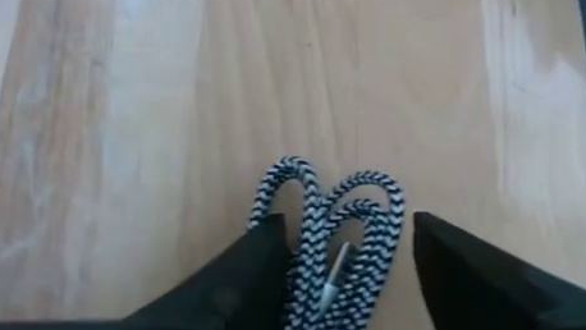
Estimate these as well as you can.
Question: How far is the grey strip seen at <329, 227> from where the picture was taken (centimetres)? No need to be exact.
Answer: 9

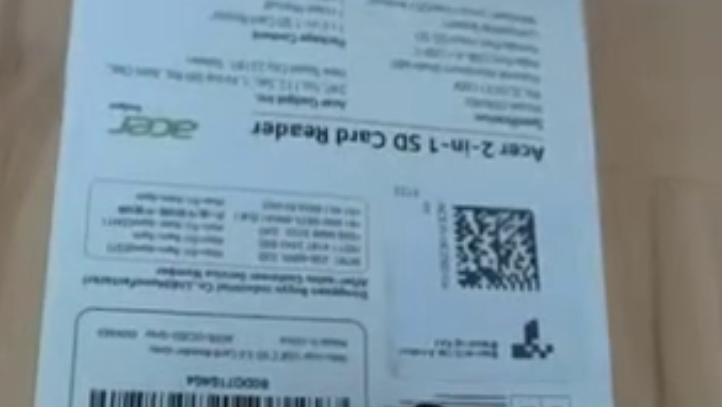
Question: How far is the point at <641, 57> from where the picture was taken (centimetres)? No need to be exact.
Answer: 15

